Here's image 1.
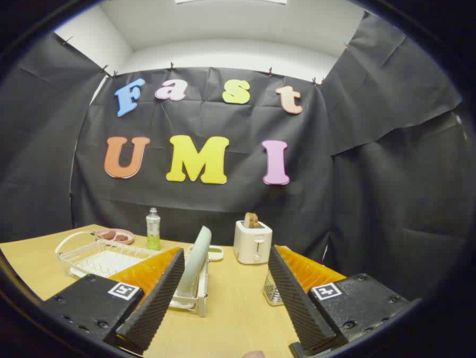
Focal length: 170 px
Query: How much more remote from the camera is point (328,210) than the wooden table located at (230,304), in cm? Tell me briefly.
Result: Just about 65.2 cm.
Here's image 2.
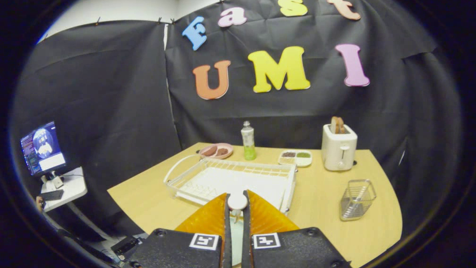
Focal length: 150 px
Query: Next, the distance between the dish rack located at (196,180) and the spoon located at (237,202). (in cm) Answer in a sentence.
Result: I get 53.1 cm.
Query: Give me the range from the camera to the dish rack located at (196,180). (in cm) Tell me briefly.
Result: About 59.4 cm from the camera.
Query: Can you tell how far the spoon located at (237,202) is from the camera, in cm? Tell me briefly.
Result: 11.6 cm or so.
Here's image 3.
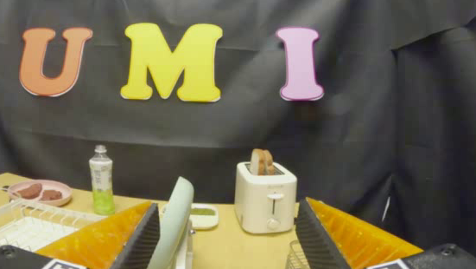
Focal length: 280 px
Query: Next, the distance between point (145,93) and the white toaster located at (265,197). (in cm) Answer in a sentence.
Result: The distance is about 56.8 cm.
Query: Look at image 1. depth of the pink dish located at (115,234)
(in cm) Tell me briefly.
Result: 67.1 cm, roughly.
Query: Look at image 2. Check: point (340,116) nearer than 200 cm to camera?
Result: yep
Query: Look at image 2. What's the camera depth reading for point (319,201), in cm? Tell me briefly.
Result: 37.4 cm from the camera.
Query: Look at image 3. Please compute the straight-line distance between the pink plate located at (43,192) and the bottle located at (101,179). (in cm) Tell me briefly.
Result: Roughly 27.8 cm.
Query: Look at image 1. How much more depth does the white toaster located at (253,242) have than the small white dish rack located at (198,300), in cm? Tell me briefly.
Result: Something like 35.6 cm.
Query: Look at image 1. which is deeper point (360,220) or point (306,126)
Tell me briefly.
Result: Point (306,126), by depth.
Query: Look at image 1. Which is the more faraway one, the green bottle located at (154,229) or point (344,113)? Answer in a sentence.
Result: Point (344,113) is deeper.
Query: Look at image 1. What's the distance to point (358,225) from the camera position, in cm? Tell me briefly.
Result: Roughly 67.7 cm from the viewpoint.
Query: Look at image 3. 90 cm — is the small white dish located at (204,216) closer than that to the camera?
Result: yep
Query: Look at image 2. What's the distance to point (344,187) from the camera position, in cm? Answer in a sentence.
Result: The depth is 40.4 cm.
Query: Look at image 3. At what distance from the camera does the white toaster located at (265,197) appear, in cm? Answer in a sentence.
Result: The depth is 61.5 cm.
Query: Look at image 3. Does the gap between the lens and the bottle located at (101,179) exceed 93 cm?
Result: nope
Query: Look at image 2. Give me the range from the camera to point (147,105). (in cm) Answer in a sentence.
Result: It's 98.8 cm away.
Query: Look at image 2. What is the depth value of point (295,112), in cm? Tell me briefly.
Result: Around 85.3 cm.
